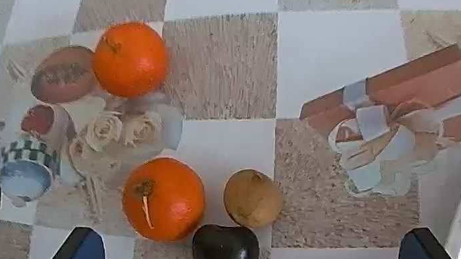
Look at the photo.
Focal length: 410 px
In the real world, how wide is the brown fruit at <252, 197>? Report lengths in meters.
0.026 meters

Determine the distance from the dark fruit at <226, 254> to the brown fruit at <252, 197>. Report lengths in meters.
0.026 meters

